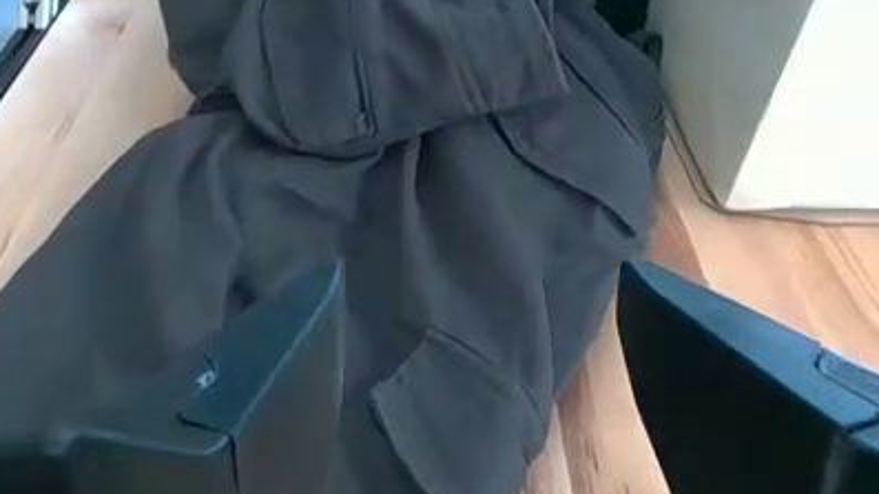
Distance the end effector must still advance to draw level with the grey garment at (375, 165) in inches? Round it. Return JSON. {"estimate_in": 10}
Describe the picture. A wrist camera view shows a crumpled dark grey garment with pockets on a wooden surface, between two gripper jaws and near a white object.
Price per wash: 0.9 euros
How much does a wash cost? A wash costs 0.9 euros.
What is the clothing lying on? A light wooden surface.
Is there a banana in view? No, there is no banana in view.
